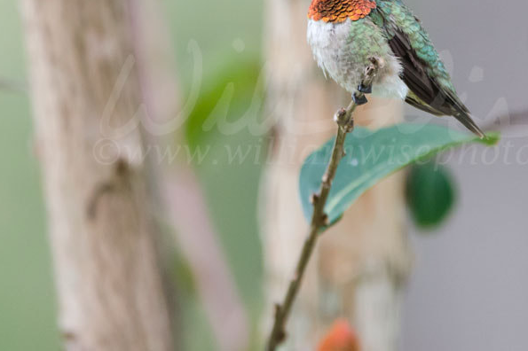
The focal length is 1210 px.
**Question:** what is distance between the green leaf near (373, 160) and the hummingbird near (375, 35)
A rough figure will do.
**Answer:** 8 cm.

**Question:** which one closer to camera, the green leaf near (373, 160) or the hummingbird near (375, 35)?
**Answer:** The hummingbird.

